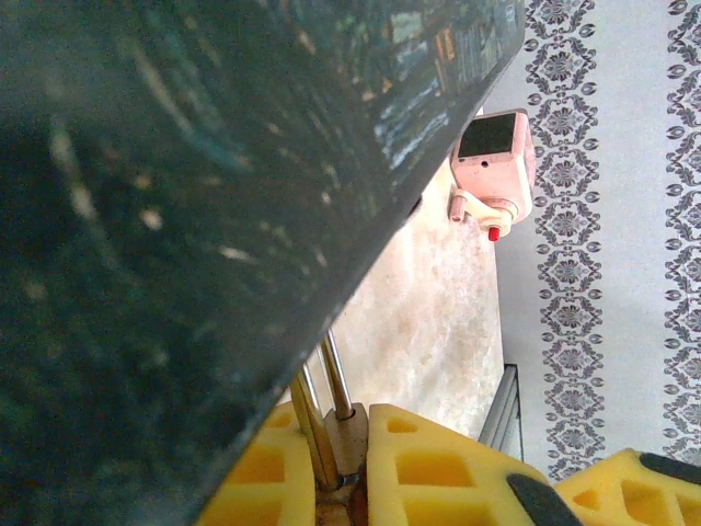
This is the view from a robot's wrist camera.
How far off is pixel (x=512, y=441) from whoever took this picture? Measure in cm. It's 55.3 cm away.
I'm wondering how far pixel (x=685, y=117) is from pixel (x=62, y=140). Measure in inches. The distance is about 22.3 in.
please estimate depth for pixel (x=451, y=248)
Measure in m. Somewhere near 0.353 m.
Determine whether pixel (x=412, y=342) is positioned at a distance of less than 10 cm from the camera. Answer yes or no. no
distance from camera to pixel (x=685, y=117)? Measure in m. Somewhere near 0.437 m.
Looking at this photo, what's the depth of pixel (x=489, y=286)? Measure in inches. Somewhere near 18.3 in.
